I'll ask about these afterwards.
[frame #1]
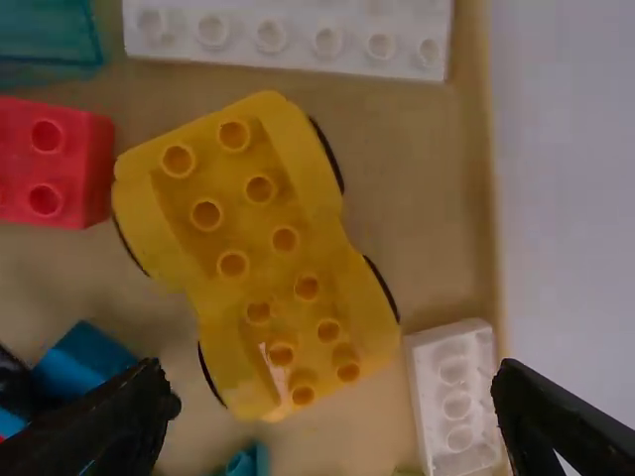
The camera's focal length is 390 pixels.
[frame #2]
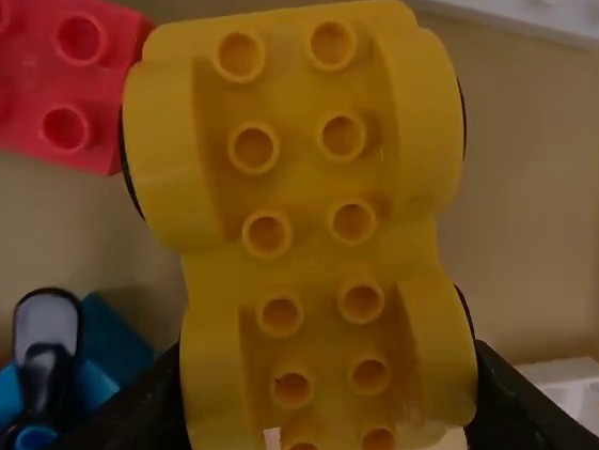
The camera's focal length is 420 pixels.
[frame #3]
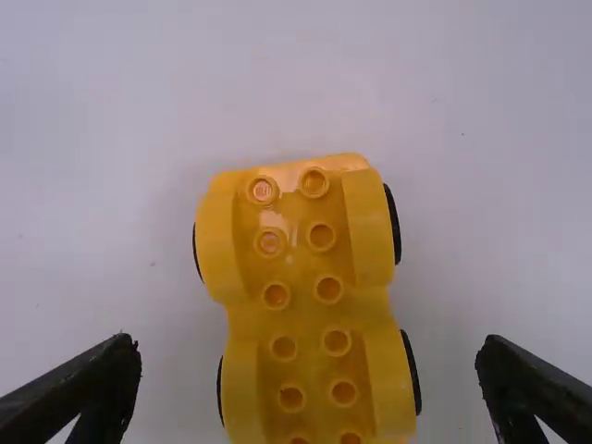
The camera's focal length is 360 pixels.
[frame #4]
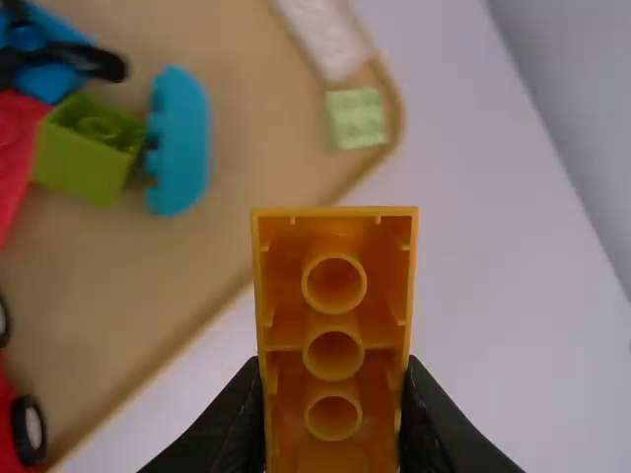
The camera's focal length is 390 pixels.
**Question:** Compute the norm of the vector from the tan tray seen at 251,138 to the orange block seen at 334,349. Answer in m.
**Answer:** ~0.156m

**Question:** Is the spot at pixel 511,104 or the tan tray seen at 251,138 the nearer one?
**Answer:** It's the tan tray seen at 251,138.

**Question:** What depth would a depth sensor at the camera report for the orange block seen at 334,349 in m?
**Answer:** 0.079m or so.

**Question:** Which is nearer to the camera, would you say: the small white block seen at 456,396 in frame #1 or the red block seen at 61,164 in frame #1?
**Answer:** The red block is nearer.

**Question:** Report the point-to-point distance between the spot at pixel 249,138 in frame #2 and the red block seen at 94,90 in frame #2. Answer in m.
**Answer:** ~0.032m

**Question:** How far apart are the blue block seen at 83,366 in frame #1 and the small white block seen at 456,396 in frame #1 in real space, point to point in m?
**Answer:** I get 0.131m.

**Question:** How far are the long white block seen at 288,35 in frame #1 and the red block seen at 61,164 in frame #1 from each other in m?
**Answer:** 0.073m

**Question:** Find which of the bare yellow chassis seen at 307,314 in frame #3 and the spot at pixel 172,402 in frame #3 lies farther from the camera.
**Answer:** I'd go with the spot at pixel 172,402 in frame #3.

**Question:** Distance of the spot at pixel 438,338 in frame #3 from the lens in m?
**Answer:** Somewhere near 0.131m.

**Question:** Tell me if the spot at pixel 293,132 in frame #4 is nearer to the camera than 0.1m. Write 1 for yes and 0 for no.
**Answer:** 0

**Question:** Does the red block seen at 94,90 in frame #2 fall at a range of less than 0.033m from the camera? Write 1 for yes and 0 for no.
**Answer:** 0

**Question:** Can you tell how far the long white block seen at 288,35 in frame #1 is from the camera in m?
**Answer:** It's about 0.115m away.

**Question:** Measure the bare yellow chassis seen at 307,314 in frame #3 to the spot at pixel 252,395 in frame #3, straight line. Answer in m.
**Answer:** That's roughly 0.027m.

